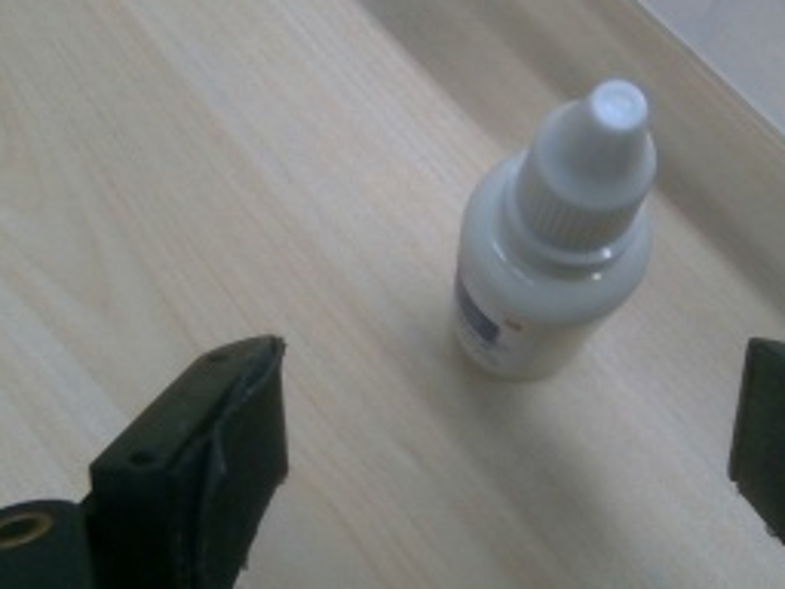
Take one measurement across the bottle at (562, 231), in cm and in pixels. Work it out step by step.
Physical size ≈ 2.9 cm
Opposite edges: (496, 165), (626, 295)
Size in pixels = √((626 − 496)² + (295 − 165)²) = 184 px
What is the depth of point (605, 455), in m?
0.149
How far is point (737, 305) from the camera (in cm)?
15.8
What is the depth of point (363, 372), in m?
0.152
